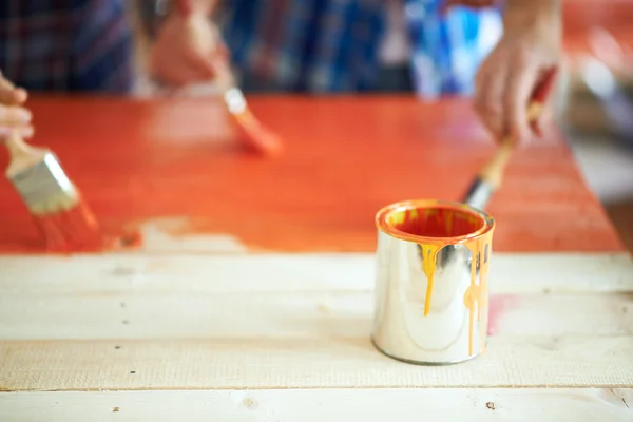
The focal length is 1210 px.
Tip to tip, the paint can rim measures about 4 inches.
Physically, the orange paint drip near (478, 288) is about 4 inches in length.
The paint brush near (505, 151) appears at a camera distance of 48 inches.
